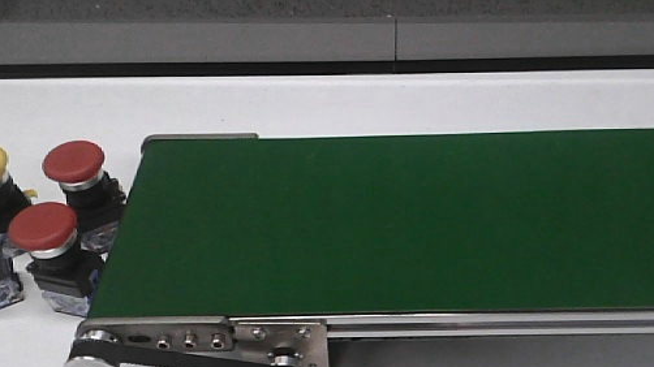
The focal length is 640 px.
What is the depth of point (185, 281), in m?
0.358
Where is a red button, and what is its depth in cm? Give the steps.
Position in the image: (74, 163)
Edges: (43, 162), (103, 162)
Apparent size = 103 - 43 = 60 px
Real size: about 3.7 cm
Depth = focal length * real size / apparent size = 640 * 3.7 / 60 = 39.5 cm
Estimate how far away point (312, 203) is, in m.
0.398
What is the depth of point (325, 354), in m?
0.365
